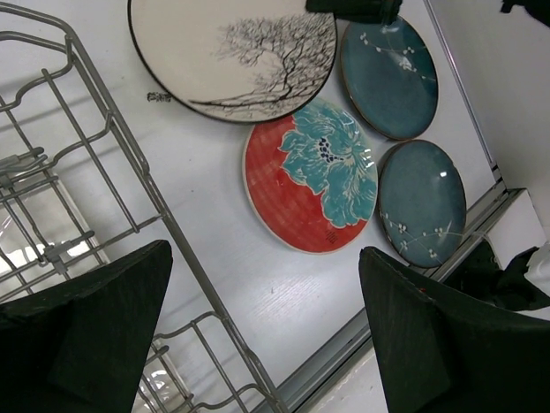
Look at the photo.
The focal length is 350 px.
Point (337, 105) is at a depth of 53.3 cm.
Point (476, 251) is at a depth of 64.2 cm.
Point (453, 245) has a depth from the camera of 59.7 cm.
From the lens, point (357, 359) is about 49.8 cm away.
Point (324, 190) is at a depth of 49.2 cm.
The distance from point (453, 245) to point (324, 190) is 27.7 cm.
